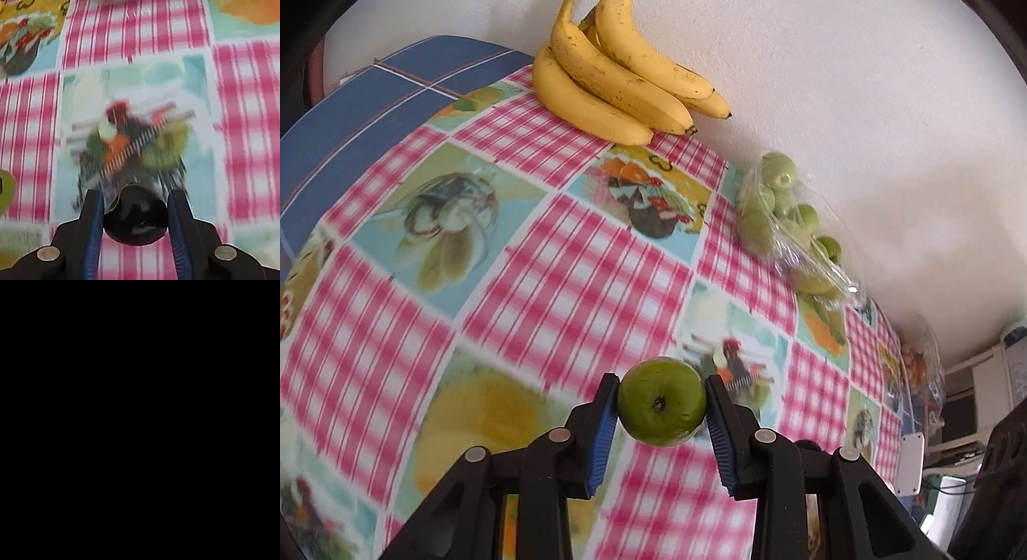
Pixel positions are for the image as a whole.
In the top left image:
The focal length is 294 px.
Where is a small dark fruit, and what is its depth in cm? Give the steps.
Location: (135, 221)
Edge pixels: (113, 202), (163, 236)
Apparent span = sqrt((163 - 113)**2 + (236 - 202)**2) = 60 px
Real span ~ 2.6 cm
Distance = focal length * real span / apparent span = 294 * 2.6 / 60 = 12.7 cm
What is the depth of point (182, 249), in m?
0.083
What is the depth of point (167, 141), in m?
0.197
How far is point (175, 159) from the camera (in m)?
0.191
